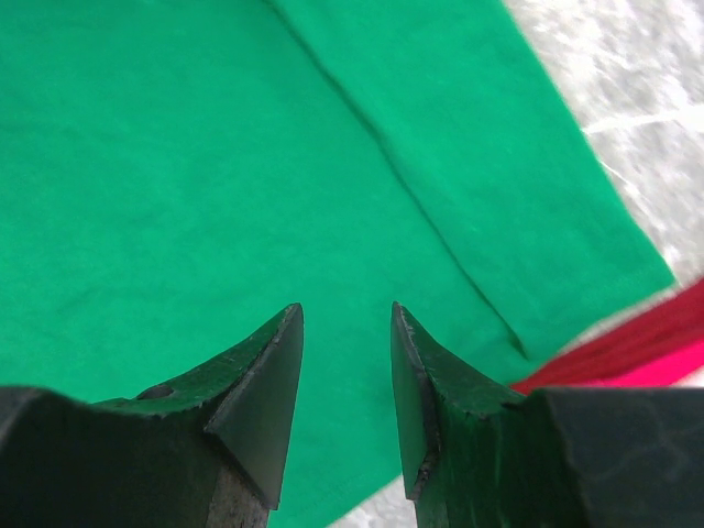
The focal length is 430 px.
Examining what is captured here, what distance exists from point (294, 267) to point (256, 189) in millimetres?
48

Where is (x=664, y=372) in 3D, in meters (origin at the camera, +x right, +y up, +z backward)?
(0.187, -0.068, -0.262)

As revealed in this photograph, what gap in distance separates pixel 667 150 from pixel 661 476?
0.310m

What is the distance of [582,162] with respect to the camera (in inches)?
10.14

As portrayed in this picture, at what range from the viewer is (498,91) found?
24.4 centimetres

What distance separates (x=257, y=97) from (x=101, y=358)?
0.551 feet

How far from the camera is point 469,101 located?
0.243m

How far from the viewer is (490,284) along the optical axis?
263mm

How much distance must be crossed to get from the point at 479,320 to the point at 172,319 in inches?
7.12

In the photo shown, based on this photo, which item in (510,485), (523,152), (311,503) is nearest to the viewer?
(510,485)

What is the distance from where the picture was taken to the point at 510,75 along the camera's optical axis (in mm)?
244

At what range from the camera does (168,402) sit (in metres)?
0.068

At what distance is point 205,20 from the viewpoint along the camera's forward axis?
21.9 cm

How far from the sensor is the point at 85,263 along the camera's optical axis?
0.756 feet

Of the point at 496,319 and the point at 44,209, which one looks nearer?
the point at 44,209

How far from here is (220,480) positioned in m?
0.067

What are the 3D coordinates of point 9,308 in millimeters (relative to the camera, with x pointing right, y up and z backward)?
(-188, -25, -229)

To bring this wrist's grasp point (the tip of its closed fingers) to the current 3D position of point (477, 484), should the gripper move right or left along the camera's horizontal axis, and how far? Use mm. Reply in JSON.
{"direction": "right", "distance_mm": 19}

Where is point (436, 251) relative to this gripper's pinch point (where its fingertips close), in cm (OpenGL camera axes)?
(5.0, 2.5, -10.8)

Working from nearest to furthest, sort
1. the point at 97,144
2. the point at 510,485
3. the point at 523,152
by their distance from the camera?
the point at 510,485 < the point at 97,144 < the point at 523,152

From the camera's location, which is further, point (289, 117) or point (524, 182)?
point (524, 182)

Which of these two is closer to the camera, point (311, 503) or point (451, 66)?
point (451, 66)

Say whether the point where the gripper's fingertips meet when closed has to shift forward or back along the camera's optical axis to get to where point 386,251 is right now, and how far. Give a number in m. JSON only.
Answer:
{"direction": "forward", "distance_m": 0.104}

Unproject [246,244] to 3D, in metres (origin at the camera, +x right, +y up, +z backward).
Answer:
(-0.063, 0.010, -0.241)

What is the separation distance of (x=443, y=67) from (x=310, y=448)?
237 millimetres

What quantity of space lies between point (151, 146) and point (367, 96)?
11.8cm

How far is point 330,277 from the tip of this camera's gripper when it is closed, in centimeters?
10.3
